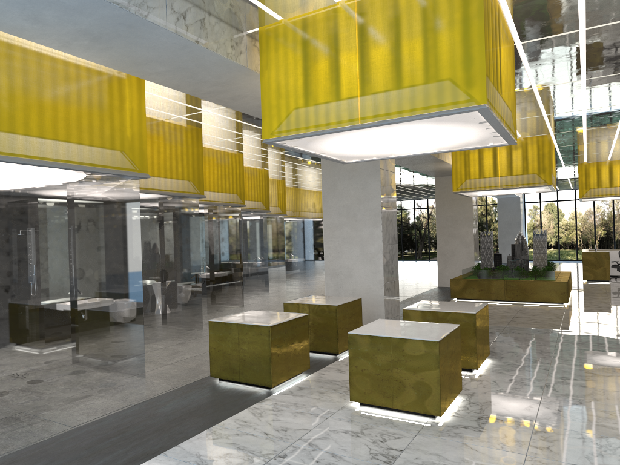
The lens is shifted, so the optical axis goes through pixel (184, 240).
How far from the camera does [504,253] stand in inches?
1686

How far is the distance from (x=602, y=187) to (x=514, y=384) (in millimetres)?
22648

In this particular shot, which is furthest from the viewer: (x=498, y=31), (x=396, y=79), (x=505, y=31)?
(x=505, y=31)

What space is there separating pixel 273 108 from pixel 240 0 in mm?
1638

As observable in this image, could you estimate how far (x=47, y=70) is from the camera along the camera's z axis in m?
8.18

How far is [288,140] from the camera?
8.10 m

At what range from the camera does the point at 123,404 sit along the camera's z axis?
8.36 m

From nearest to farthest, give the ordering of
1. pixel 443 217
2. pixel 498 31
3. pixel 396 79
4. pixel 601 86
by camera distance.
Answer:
pixel 396 79, pixel 498 31, pixel 601 86, pixel 443 217

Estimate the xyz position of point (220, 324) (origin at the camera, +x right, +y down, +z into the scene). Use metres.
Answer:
(0.65, 1.52, 9.37)

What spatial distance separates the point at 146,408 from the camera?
8.16 metres

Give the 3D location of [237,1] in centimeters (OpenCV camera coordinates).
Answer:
(74, -328, 711)

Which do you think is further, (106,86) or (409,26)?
(106,86)

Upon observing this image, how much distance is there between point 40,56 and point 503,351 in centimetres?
1113

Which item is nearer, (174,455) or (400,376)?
(174,455)

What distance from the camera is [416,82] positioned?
669 centimetres

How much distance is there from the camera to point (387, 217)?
13.9 meters

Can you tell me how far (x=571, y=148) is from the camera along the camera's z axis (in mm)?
20935

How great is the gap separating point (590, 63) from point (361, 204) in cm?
550

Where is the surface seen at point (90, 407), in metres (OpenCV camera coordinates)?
(-1.52, 2.67, 8.28)

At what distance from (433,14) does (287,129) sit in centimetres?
236

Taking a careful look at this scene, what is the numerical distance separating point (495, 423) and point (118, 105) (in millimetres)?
7736

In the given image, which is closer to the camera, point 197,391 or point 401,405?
point 401,405

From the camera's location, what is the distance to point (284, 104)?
309 inches
